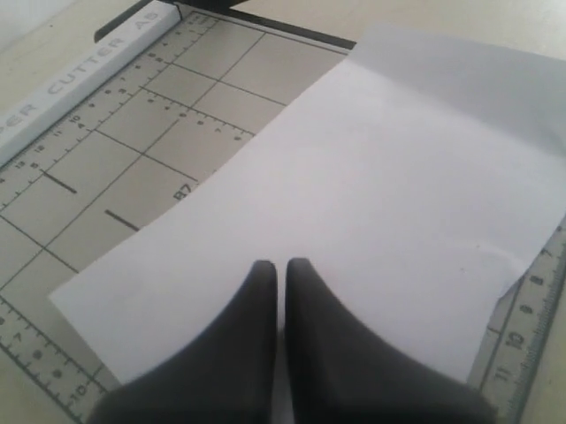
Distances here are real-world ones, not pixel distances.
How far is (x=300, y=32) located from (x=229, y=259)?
12.6 cm

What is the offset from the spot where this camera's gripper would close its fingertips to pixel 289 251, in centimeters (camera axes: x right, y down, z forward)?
(0.4, -0.9, 1.8)

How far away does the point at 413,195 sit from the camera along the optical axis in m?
0.146

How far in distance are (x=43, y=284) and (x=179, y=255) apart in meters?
0.047

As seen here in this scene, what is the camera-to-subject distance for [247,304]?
8.9cm

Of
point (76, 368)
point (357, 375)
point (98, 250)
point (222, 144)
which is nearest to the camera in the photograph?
point (357, 375)

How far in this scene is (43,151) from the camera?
0.184 metres

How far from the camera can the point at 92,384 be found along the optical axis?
0.408 ft

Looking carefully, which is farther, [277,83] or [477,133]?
[277,83]

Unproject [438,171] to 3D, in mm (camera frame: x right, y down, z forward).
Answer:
(57, -8, 151)

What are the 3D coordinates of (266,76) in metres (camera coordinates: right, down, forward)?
(-0.005, -0.054, 0.197)

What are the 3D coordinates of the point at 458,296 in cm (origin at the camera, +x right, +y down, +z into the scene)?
(5.3, 3.0, 12.5)

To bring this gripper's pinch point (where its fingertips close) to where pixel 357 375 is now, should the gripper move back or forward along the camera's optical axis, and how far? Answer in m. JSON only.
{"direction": "back", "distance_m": 0.059}

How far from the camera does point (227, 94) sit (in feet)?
0.633

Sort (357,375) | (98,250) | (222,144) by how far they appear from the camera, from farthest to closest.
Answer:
(222,144) > (98,250) > (357,375)

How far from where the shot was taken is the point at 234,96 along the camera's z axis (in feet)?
0.628

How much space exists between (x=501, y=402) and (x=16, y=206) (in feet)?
0.577

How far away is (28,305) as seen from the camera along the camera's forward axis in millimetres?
142

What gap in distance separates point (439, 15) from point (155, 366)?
20.3cm

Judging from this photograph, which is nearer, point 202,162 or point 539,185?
point 539,185

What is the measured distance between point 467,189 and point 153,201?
0.113 metres

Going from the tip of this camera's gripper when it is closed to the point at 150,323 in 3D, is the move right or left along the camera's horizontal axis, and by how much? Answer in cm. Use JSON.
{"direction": "left", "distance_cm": 3.9}

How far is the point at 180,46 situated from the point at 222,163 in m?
0.084

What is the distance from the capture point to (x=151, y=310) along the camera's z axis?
0.135m

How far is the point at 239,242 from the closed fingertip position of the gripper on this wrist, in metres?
0.029

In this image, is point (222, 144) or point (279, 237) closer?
point (279, 237)

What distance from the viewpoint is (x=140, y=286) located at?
0.141m
